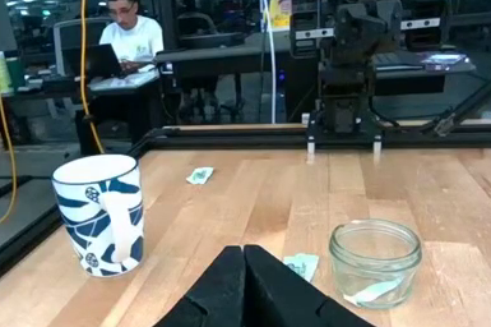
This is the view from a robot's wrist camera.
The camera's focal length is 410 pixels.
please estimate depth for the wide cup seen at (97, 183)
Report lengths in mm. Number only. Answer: 372
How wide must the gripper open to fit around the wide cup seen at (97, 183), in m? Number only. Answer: 0.076
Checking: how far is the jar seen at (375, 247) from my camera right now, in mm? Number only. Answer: 378
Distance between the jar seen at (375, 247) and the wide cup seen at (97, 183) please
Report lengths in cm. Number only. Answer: 26.0
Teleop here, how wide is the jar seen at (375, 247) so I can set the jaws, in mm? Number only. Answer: 67
